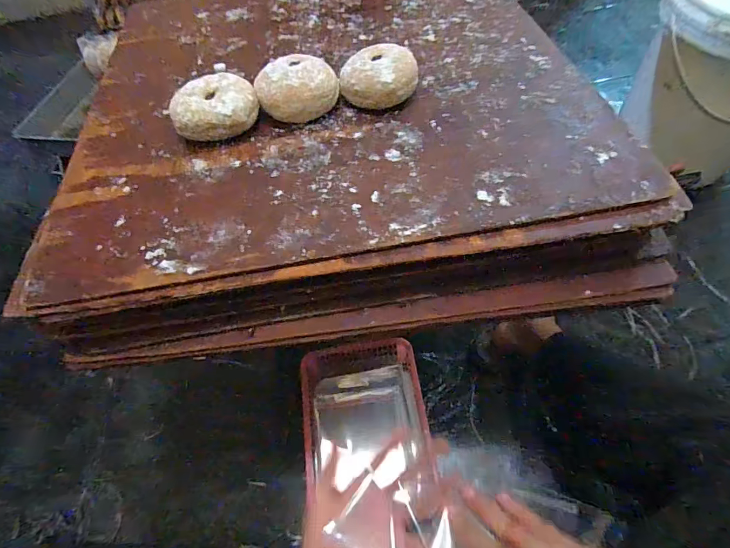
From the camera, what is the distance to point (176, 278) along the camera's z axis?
328 mm

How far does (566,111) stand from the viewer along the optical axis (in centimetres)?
41.9

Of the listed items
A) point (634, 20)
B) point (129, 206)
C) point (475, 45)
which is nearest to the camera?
point (129, 206)

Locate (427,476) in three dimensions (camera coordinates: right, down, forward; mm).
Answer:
(95, 305, 594)

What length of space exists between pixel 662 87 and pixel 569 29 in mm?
997

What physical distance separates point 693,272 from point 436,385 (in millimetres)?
564

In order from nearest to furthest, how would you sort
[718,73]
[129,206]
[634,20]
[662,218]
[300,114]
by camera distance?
[662,218] < [129,206] < [300,114] < [718,73] < [634,20]

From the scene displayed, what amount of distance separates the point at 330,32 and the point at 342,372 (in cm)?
52.4

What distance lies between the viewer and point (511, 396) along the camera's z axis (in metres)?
0.70

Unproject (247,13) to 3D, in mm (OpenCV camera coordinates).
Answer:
(-179, -395, 600)

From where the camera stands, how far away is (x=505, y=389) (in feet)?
2.33

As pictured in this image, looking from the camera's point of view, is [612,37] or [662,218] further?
[612,37]

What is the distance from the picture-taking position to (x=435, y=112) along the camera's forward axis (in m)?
0.43

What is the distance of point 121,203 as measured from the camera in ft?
1.25

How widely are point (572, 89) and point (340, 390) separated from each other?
541mm

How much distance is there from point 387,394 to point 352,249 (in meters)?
0.41

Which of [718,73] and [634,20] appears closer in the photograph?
[718,73]

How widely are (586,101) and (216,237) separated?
0.41 meters

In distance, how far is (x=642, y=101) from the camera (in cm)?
89.1

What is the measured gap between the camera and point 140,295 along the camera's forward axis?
12.86 inches

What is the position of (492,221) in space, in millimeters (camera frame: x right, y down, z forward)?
(110, -45, 341)

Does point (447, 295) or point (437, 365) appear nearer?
point (447, 295)

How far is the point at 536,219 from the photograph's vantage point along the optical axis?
0.34 metres
